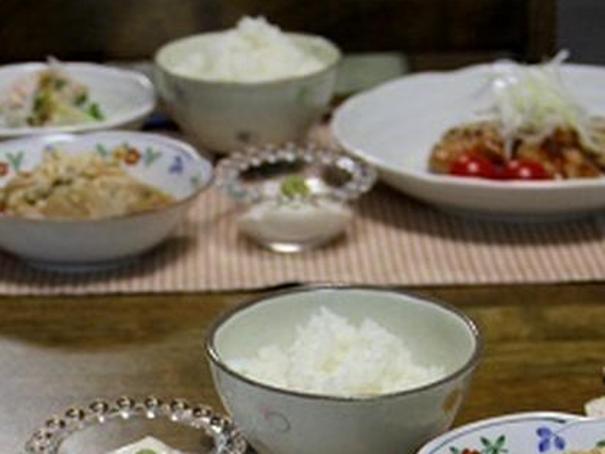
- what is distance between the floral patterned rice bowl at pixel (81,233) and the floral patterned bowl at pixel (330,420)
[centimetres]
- About 34.1 cm apart.
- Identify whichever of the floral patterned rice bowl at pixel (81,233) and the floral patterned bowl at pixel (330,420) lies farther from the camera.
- I think the floral patterned rice bowl.
